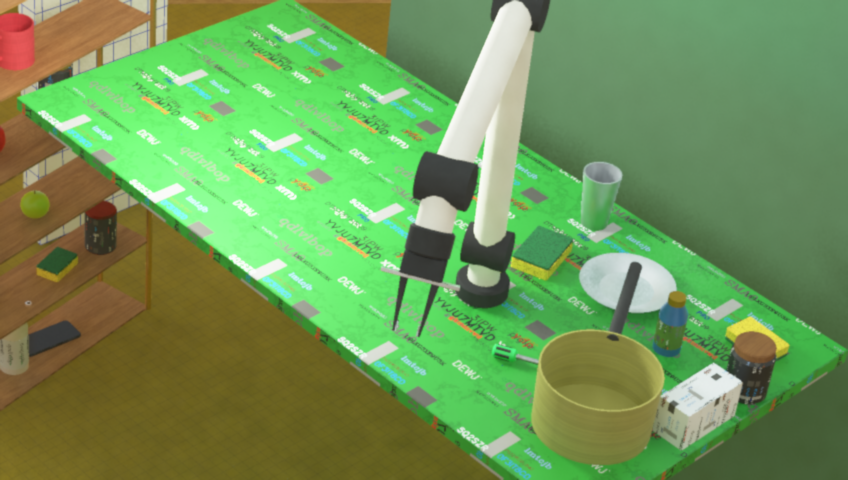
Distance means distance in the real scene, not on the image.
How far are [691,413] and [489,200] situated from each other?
19.40 inches

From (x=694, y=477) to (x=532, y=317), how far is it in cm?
107.3

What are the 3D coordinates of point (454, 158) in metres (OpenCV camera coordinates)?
(0.044, -0.117, 2.852)

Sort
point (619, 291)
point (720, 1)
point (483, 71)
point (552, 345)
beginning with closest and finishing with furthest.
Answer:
point (483, 71) → point (552, 345) → point (619, 291) → point (720, 1)

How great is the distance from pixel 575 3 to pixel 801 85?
1.863ft

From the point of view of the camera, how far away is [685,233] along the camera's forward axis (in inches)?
160.47

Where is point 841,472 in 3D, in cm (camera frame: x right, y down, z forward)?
(84.2, 46.9, 399.7)

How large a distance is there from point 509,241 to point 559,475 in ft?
1.491

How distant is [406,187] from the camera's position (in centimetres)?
369.0

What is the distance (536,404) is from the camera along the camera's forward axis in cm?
314.9

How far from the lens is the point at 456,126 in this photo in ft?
9.502

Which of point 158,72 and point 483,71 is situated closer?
point 483,71

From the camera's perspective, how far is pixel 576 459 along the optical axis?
312.1 centimetres

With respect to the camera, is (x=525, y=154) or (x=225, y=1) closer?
(x=525, y=154)

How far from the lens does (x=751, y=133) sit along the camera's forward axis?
3.845 meters

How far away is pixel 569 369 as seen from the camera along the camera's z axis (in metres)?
3.246

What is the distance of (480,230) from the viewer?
3.346 m

